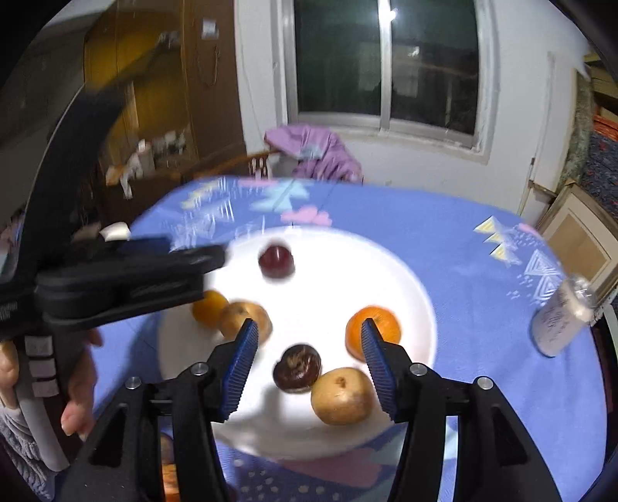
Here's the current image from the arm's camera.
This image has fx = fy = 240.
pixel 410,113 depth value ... 1.019m
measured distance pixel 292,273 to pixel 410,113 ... 1.243m
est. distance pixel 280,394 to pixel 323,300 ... 0.110m
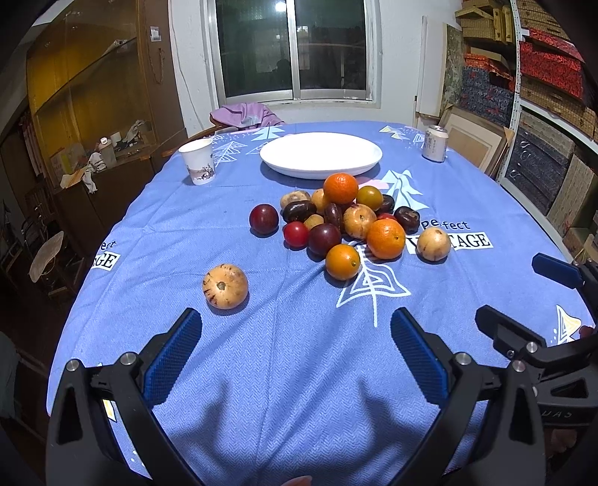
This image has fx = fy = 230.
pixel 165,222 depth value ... 0.342m
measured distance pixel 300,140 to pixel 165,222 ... 0.382m
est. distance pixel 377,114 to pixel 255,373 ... 1.728m
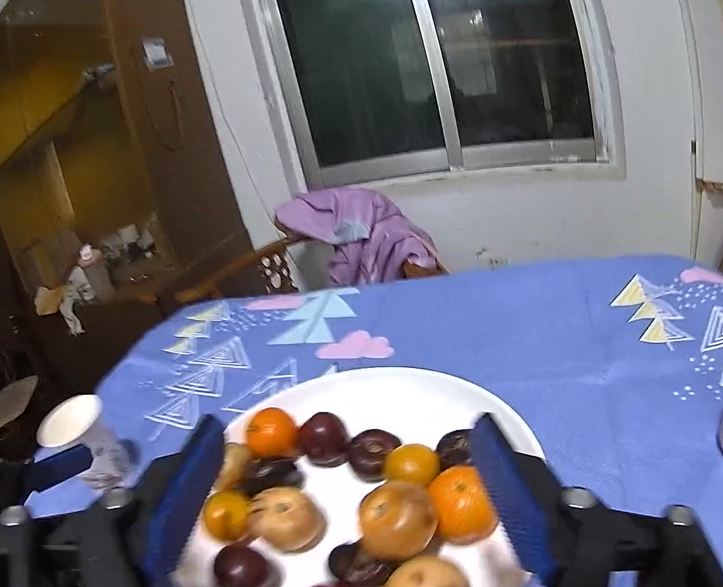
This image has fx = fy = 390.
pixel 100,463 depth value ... 0.274m
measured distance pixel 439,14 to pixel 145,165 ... 1.068m
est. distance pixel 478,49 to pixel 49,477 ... 1.461m
